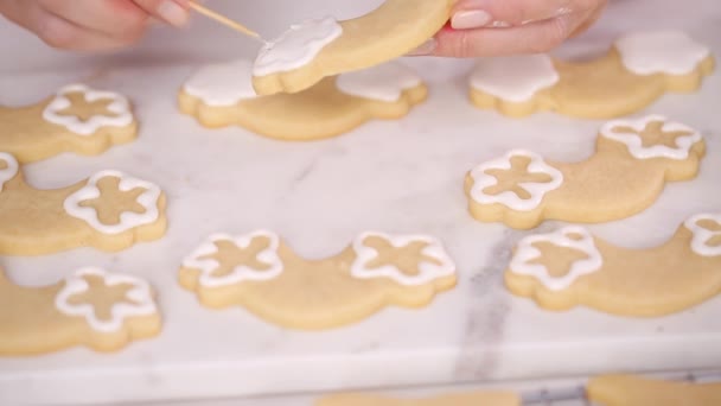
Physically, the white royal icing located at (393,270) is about 29 millimeters in length.
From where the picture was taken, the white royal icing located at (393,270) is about 462 millimeters away.
